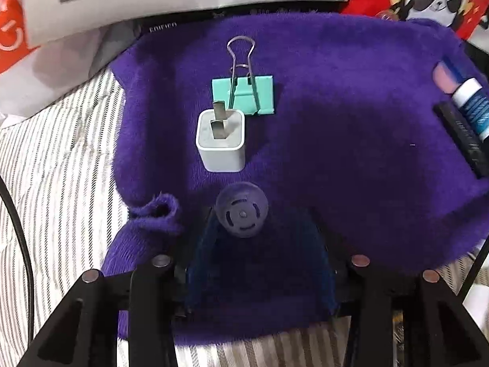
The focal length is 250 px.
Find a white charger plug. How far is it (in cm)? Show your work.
Location: (221, 127)
Opposite edges: (195, 137), (244, 136)
Size in pixels = √((244 − 195)² + (137 − 136)²) = 49 px
Actual size ≈ 2.6 cm
Distance from the camera = focal length × actual size ÷ size in pixels = 250 × 2.6 ÷ 49 = 13.3 cm
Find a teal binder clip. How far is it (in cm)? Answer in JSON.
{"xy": [249, 93], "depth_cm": 16.3}
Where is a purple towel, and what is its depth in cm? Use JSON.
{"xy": [354, 143], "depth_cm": 16.4}
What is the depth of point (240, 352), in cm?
10.2
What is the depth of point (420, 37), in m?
0.207
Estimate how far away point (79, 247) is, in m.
0.124
